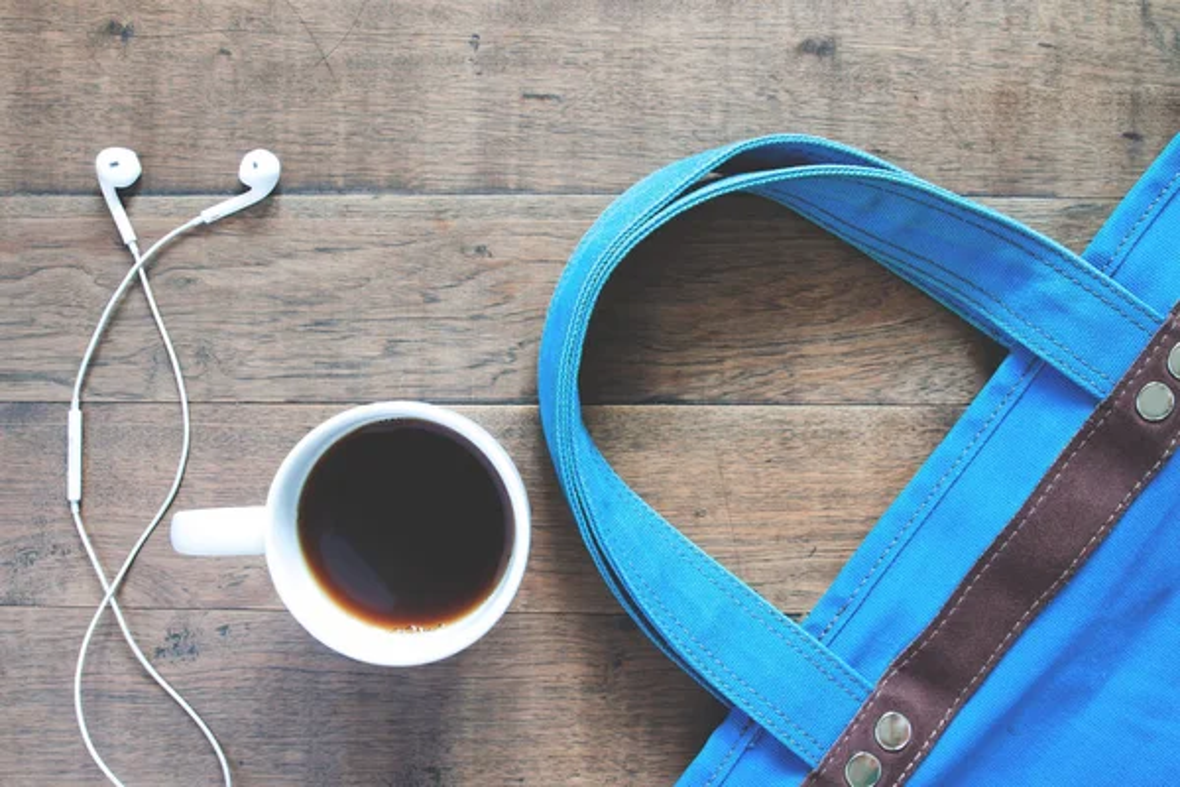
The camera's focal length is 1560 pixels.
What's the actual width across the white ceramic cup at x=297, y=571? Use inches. That'd be about 3.0 inches.
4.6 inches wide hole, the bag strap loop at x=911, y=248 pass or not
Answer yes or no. no
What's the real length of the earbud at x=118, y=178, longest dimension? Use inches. Maybe 1.3 inches.
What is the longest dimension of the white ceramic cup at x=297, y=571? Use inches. Looks like 4.3 inches.
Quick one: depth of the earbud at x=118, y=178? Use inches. Depth: 21.0 inches.
